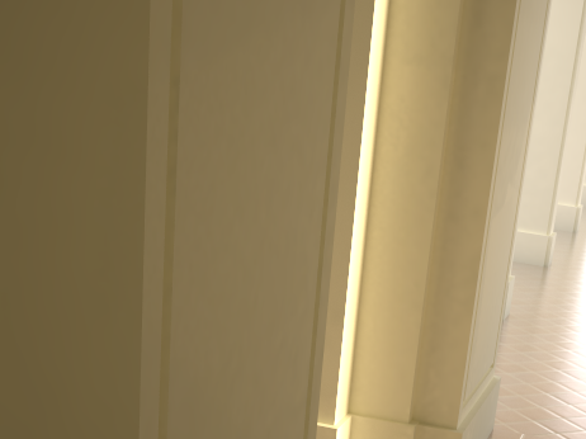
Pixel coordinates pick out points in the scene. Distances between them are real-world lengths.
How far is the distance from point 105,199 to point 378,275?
453cm

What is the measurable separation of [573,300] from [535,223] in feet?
7.45

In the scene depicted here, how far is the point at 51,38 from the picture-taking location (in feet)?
8.29

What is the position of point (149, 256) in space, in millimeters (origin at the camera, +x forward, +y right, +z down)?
(2543, -313, 85)

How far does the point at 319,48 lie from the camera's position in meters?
3.46

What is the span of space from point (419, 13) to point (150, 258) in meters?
4.45

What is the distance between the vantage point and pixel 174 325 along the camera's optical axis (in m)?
2.71

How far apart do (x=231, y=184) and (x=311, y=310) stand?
88 cm

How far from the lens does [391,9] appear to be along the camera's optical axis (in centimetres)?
675

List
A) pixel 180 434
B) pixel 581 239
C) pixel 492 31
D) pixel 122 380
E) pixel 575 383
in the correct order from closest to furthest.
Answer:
pixel 122 380
pixel 180 434
pixel 492 31
pixel 575 383
pixel 581 239

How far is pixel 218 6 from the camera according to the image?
9.05 ft

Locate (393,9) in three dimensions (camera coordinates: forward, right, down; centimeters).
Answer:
(675, 59, -116)

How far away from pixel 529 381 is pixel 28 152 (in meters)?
7.85

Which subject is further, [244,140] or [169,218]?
[244,140]

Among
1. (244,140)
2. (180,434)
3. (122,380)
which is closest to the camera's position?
(122,380)

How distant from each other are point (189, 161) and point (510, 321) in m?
9.80

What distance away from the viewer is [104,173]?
2.52 metres

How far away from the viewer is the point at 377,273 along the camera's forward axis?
696cm

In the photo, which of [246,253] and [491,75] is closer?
[246,253]

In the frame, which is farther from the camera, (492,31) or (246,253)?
(492,31)

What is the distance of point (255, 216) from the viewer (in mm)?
3129

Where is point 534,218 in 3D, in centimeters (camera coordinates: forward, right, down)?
(1566, 334, -5)

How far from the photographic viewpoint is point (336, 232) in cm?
670
